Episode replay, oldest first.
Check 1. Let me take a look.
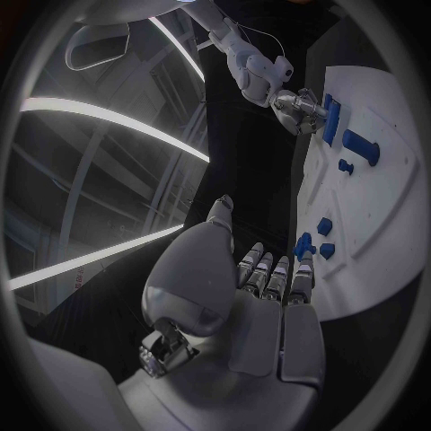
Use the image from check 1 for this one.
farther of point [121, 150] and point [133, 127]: point [121, 150]
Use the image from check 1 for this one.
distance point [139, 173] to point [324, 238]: 2.80 m
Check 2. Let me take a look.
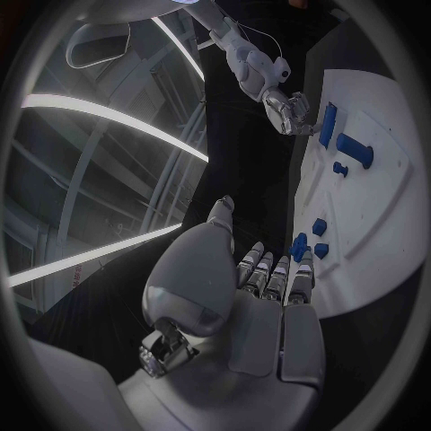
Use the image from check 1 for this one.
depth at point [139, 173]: 2.18 m
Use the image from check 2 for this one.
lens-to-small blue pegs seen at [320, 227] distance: 0.15 m
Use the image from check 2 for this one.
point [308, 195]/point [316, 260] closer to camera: point [316, 260]
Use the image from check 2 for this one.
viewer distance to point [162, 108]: 2.27 m
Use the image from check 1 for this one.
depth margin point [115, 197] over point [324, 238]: 1.72 m
